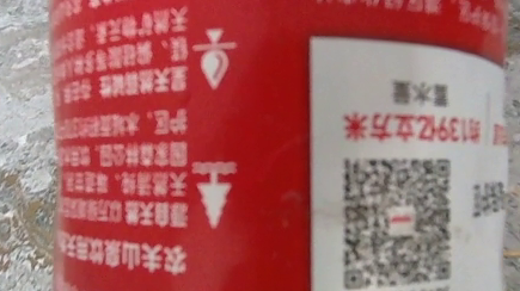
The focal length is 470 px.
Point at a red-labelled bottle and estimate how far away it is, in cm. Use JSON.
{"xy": [274, 162], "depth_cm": 4.7}
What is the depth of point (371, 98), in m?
0.048
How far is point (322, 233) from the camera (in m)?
0.047
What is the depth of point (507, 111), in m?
0.102
